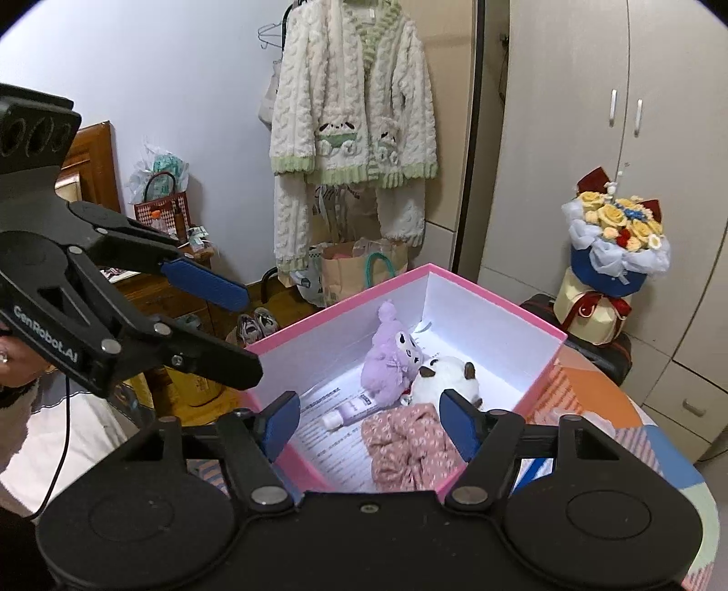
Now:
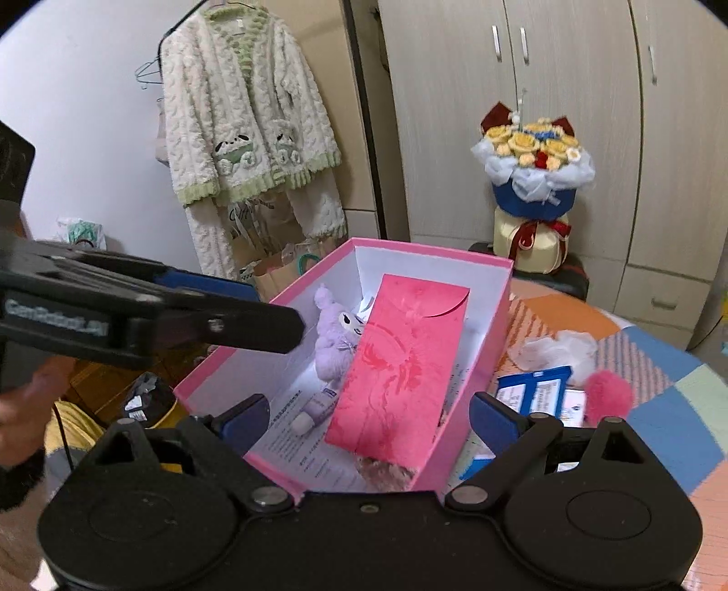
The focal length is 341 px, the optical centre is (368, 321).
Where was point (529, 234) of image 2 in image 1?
[591, 304]
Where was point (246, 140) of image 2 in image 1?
[351, 128]
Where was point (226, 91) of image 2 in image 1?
[344, 76]
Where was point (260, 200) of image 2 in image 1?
[348, 187]
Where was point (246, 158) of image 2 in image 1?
[347, 146]
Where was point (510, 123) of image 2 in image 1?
[605, 192]
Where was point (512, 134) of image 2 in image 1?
[604, 204]
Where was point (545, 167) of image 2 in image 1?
[625, 246]
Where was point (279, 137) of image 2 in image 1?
[383, 135]
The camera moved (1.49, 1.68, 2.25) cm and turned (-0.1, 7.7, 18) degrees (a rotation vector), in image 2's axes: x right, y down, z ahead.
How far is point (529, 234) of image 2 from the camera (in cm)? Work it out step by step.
In image 1: (591, 304)
Lens distortion: too large to triangulate
Depth by eye ~ 70.1 cm
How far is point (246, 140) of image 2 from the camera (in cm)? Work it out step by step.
In image 1: (351, 128)
Lens distortion: too large to triangulate
Depth by eye ~ 83.3 cm
